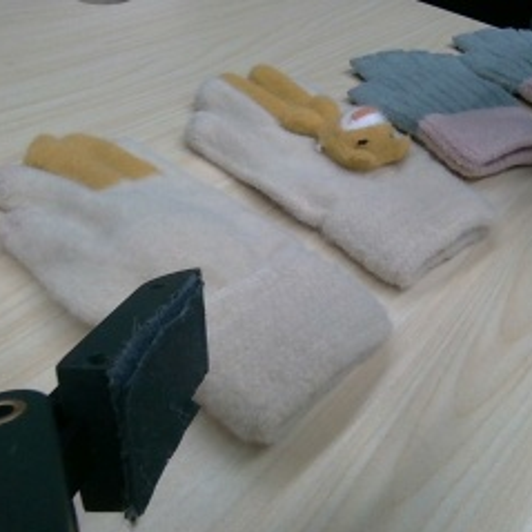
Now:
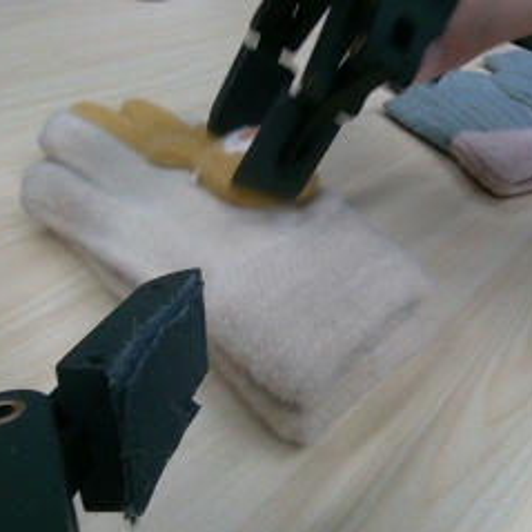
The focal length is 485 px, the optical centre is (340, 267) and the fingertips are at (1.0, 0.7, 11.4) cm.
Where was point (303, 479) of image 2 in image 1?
[265, 483]
